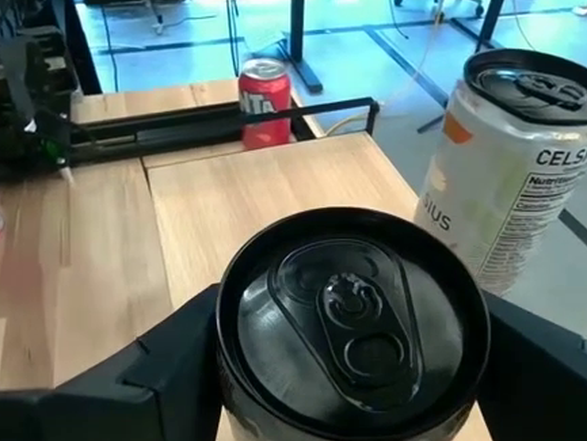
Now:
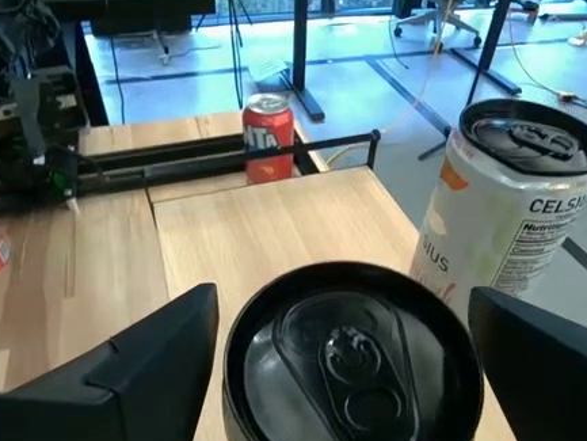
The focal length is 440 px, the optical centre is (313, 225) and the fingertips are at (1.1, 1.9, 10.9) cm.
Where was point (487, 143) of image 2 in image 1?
[493, 92]
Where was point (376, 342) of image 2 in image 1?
[377, 288]
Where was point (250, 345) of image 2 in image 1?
[243, 296]
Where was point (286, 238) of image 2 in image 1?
[283, 203]
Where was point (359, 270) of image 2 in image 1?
[358, 217]
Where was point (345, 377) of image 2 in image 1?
[344, 323]
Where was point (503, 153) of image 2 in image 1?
[509, 102]
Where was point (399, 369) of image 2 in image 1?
[401, 315]
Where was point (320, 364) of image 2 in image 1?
[318, 310]
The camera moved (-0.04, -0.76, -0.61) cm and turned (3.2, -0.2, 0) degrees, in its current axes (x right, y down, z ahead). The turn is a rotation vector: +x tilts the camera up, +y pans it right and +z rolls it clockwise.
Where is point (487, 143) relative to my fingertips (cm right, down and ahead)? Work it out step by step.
Match in image 1: (493, 92)
Lens distortion: small
Corrected for the turn = (493, 92) rotated by (-3.2, 0.2, 0) degrees = (492, 118)
Disparity in y = 118 - 143 = -25 px
Pixels from centre = 118 - 225 = -107 px
Depth = (focal length * move down - pixels from centre * move ahead) / disparity = (440 * (-0.76) - (-107) * (-0.61)) / (-25) = (-334.4 - 65.27) / (-25) = -399.67 / (-25) = 16.0 cm
Right of the camera = (x - centre x) * depth / focal length = (487 - 313) * 16.0 / 440 = 6.3 cm
Down from the camera = (y - centre y) * depth / focal length = (143 - 225) * 16.0 / 440 = -3.0 cm
From the fingertips = (right, down, depth) - fingertips = (6.3, -3.0, 16.0) - (1.1, 1.9, 10.9) = (5.2, -4.9, 5.1) cm
Between the fingers? no
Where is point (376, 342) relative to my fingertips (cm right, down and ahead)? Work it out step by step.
Match in image 1: (377, 288)
Lens distortion: small
Corrected for the turn = (377, 288) rotated by (-3.2, 0.2, 0) degrees = (379, 313)
Disparity in y = 313 - 342 = -29 px
Pixels from centre = 313 - 225 = 88 px
Depth = (focal length * move down - pixels from centre * move ahead) / disparity = (440 * (-0.76) - 88 * (-0.61)) / (-29) = (-334.4 - (-53.68)) / (-29) = -280.72 / (-29) = 9.7 cm
Right of the camera = (x - centre x) * depth / focal length = (376 - 313) * 9.7 / 440 = 1.4 cm
Down from the camera = (y - centre y) * depth / focal length = (342 - 225) * 9.7 / 440 = 2.6 cm
From the fingertips = (right, down, depth) - fingertips = (1.4, 2.6, 9.7) - (1.1, 1.9, 10.9) = (0.3, 0.7, -1.2) cm
Between the fingers? yes
